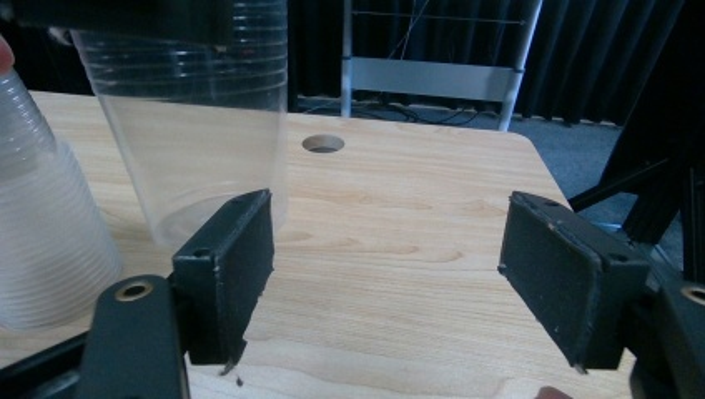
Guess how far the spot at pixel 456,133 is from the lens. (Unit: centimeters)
46.0

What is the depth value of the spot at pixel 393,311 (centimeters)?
22.9

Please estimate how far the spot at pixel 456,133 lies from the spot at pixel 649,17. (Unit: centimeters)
199.3

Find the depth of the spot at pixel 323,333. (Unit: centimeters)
21.4

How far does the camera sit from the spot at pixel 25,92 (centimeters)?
17.9

